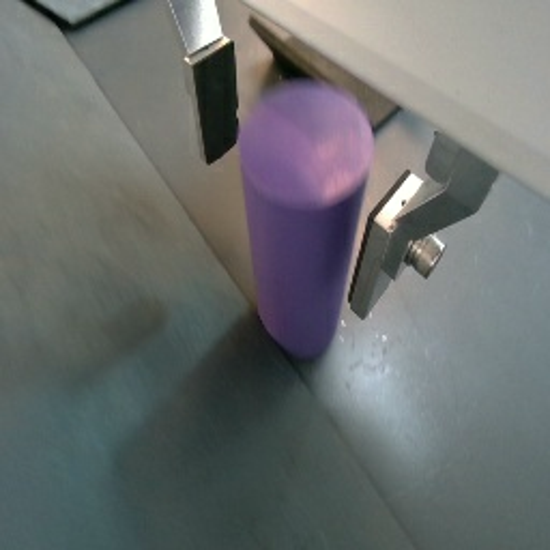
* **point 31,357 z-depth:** 10.4 centimeters.
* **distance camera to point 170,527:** 9.5 centimeters.
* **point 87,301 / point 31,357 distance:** 2.9 centimeters.
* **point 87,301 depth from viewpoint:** 13.1 centimeters.
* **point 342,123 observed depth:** 12.3 centimeters.
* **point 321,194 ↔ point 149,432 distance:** 8.2 centimeters.
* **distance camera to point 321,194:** 10.9 centimeters.
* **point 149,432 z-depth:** 11.0 centimeters.
